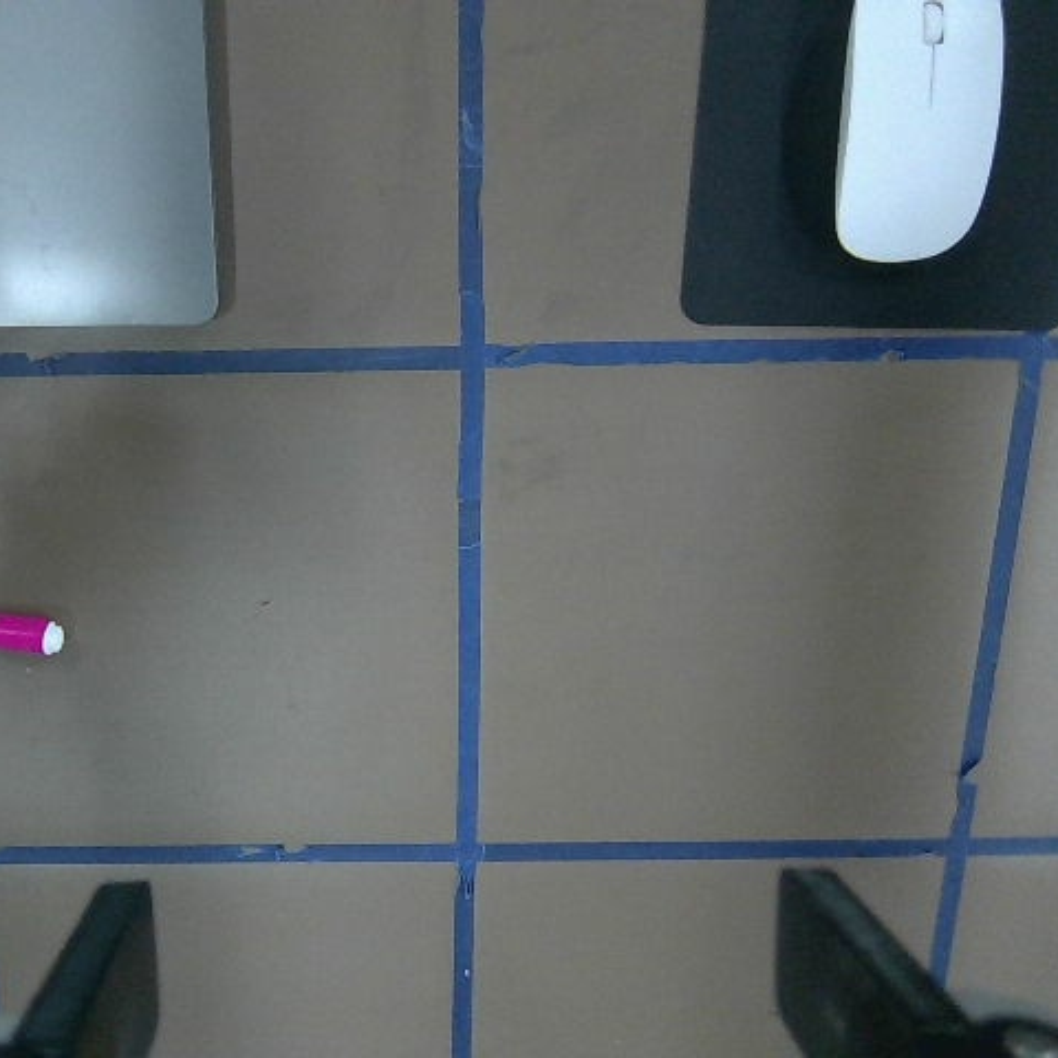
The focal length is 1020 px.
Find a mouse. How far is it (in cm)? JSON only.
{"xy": [924, 60], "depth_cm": 38.0}
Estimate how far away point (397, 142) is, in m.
0.411
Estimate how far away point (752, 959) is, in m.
0.514
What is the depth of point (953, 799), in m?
0.488
